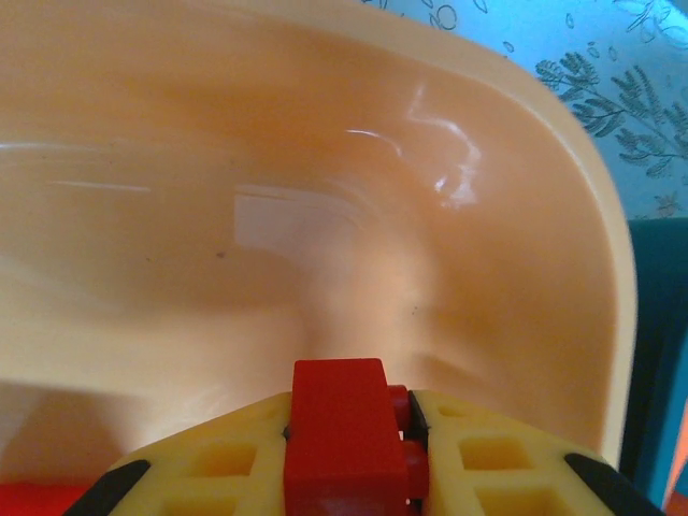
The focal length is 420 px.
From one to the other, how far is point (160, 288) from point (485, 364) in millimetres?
87

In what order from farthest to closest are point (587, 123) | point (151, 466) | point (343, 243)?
point (587, 123), point (343, 243), point (151, 466)

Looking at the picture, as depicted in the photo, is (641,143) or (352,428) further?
(641,143)

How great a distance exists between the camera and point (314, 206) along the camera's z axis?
0.116 meters

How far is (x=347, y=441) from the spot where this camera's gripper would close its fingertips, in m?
0.026

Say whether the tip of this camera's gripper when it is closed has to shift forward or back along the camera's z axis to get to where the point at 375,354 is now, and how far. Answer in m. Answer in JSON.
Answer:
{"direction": "forward", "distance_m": 0.037}

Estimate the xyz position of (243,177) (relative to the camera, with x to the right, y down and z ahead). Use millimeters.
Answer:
(-27, -21, 109)

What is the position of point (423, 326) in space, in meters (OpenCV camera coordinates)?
(0.023, 0.021, 0.130)

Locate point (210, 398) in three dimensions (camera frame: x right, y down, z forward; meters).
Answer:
(-0.038, 0.038, 0.114)

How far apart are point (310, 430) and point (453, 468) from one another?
24 mm

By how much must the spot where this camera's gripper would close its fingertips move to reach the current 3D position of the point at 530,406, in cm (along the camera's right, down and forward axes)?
(4.2, 0.1, 0.5)

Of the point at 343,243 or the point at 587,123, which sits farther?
the point at 587,123

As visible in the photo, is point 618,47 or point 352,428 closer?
point 352,428

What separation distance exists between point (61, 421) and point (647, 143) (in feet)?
0.740

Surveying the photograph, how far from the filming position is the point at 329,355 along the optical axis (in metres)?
0.125

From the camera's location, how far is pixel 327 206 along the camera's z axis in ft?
0.386

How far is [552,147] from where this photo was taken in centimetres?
7.4

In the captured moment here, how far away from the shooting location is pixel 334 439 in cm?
6.9

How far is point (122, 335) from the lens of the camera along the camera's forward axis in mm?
104

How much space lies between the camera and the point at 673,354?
0.091 m

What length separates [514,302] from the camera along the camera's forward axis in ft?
0.329

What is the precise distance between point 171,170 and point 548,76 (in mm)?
133

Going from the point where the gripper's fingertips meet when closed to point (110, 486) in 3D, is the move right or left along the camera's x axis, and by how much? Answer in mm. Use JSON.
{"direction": "left", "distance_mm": 34}

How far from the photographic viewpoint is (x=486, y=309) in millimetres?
110

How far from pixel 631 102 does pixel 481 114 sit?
13.8cm

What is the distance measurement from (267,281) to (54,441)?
0.212 feet

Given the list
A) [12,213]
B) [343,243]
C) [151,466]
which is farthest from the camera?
[343,243]
